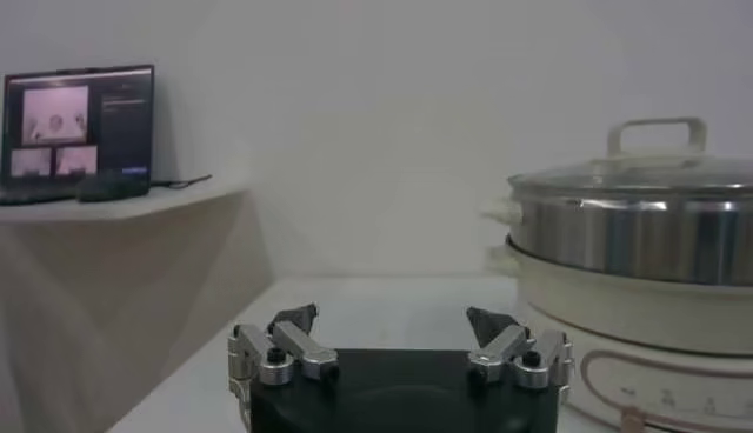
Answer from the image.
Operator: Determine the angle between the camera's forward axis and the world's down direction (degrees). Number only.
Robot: 78
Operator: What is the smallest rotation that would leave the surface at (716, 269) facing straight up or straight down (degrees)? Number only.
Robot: 82
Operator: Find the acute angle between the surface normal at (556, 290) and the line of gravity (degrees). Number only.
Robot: 83
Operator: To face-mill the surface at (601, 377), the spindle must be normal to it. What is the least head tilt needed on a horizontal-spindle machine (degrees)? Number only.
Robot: 4
